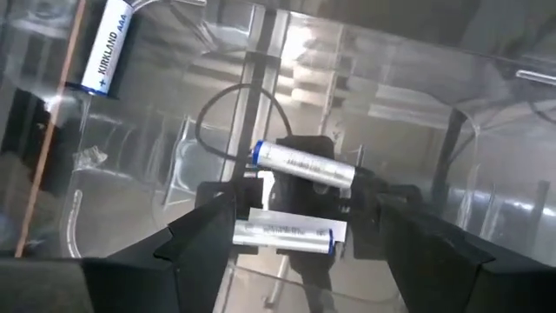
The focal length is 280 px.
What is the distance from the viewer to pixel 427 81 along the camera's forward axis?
0.128 m

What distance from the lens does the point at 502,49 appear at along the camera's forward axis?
0.127m

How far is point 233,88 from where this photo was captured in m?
0.132

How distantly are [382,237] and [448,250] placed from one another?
3.4 cm

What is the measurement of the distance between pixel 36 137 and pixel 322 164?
0.447ft

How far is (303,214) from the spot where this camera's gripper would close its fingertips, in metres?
0.021

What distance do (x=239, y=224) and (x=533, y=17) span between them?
162mm

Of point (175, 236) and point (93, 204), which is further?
point (93, 204)

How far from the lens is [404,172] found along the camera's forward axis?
0.129 m

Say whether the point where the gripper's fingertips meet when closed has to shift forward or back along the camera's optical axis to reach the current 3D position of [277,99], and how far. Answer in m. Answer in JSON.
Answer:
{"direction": "forward", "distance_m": 0.022}

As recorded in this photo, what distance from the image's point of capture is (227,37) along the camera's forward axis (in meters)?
0.132

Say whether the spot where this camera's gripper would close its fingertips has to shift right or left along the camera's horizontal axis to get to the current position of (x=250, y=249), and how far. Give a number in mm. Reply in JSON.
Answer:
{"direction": "left", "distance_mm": 24}

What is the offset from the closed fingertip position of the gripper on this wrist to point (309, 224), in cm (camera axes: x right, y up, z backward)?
(0.3, -1.0, -1.5)

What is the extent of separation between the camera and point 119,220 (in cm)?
13.5

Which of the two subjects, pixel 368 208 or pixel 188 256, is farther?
pixel 368 208

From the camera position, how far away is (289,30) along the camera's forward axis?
0.430 ft

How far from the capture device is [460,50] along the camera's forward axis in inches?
5.03

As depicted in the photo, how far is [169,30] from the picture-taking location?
5.25 inches

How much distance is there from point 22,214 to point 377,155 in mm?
170

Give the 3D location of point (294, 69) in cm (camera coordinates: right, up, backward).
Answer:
(0.6, 4.2, -13.1)

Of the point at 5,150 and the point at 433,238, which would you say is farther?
the point at 5,150

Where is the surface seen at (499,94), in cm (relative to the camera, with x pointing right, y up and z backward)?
(10.0, 3.0, -12.6)

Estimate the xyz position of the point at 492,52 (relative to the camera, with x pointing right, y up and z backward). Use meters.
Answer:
(0.097, 0.049, -0.127)

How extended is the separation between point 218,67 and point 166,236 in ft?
0.292

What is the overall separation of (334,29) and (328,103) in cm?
3.5
